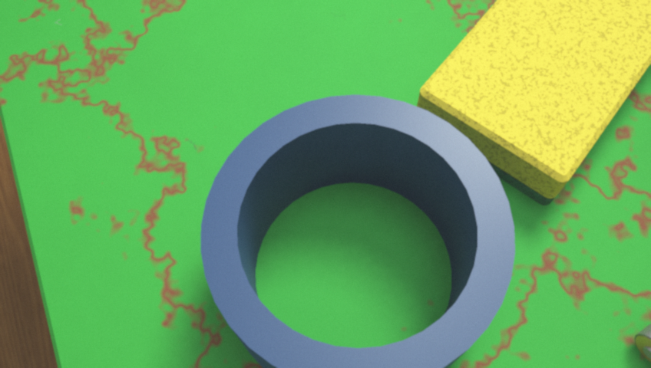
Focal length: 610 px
- Give me the depth of pixel x=361, y=274. A rough figure will do.
- 24 cm
- Give me the depth of pixel x=460, y=103. A rough figure will do.
- 24 cm
- Give me the depth of pixel x=262, y=146. A rough figure will do.
- 21 cm
- Give me the depth of pixel x=583, y=340. A rough figure will do.
- 22 cm
